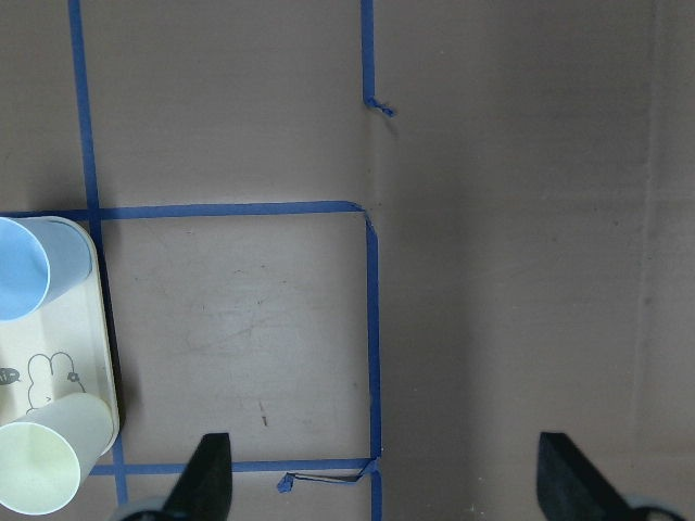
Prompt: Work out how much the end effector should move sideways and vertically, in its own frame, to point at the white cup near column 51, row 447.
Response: left: 29.2 cm, down: 14.9 cm

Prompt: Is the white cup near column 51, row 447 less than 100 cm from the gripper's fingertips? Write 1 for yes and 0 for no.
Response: 1

